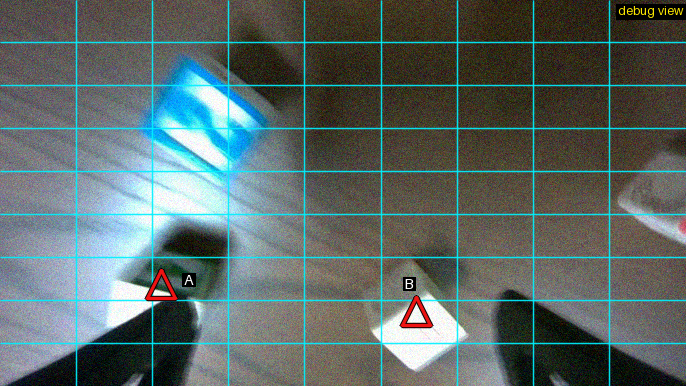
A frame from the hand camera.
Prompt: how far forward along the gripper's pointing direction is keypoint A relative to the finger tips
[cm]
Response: 3.8

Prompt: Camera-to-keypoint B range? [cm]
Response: 14.7

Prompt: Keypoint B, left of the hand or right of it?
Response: right

